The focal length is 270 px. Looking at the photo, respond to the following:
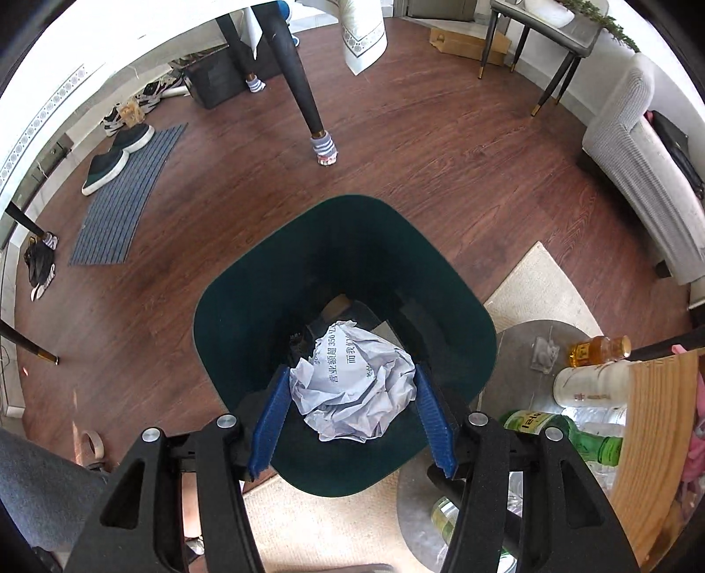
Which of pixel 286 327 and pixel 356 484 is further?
pixel 286 327

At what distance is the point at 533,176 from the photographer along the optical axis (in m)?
0.622

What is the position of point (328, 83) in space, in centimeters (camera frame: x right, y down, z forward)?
(-8.2, -76.3, 74.2)

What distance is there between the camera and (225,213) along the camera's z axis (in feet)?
1.878

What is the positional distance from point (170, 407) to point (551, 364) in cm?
72.7

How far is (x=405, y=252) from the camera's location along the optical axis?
0.272 m

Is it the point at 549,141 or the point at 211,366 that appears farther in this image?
the point at 549,141

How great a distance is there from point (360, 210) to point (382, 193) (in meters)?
0.366

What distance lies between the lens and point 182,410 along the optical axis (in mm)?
447

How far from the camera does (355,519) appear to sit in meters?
0.384

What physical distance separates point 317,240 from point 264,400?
0.726 ft

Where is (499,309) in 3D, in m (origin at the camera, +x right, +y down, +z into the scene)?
(0.306, 0.025, 0.502)

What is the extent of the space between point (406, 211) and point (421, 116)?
393 mm

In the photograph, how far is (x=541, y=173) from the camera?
24.70 inches

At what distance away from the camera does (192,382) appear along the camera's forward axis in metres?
0.463

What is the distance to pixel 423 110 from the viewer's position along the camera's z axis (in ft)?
2.264
